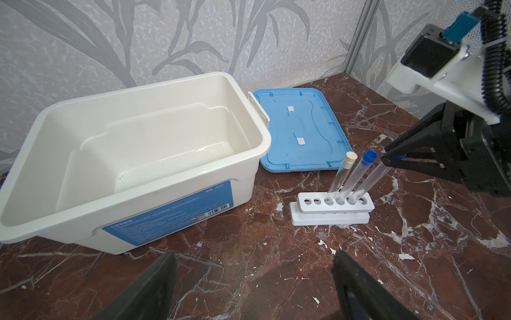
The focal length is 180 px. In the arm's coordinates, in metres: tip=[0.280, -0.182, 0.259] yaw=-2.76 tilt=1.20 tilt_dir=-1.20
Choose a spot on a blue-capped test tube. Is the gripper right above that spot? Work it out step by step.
Blue-capped test tube: at (370, 157)
Where the gripper would land: (248, 309)
Error right in the image ~ 0.171 m
Error up in the image ~ 0.147 m
Image right, in the arm's axes = (cos(yaw), sin(yaw)) = (cos(-2.76), sin(-2.76)) = (-0.928, -0.372)
Image up, in the arm's axes = (-sin(yaw), cos(yaw)) = (0.372, -0.928)
Move = error right * image right + error up * image up = 0.171 * (-0.928, -0.372) + 0.147 * (0.372, -0.928) = (-0.104, -0.200) m
New position = tip + move = (0.280, -0.182) + (-0.104, -0.200) = (0.176, -0.382) m
Length of the move = sqrt((-0.104)**2 + (-0.200)**2) = 0.225 m
Lined up (within 0.02 m)? 0.225 >= 0.02, so no
